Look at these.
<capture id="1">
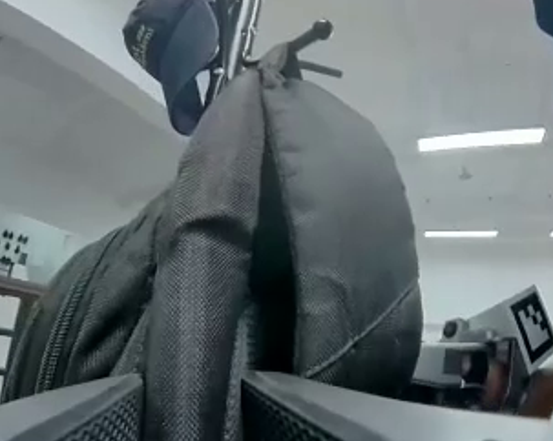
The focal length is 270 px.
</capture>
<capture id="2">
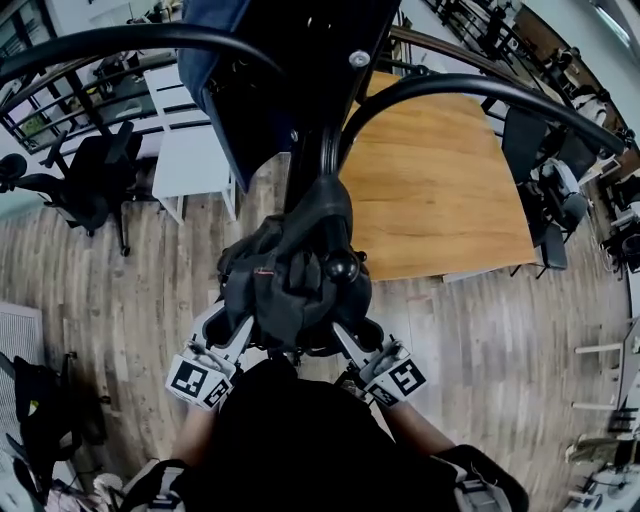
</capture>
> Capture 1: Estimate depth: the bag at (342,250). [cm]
About 14.4 centimetres.
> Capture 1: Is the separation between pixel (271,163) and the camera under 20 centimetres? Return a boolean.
True
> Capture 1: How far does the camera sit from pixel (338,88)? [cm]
About 308.0 centimetres.
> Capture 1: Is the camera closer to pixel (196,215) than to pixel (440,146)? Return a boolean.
True
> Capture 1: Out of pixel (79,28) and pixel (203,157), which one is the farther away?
Pixel (79,28).
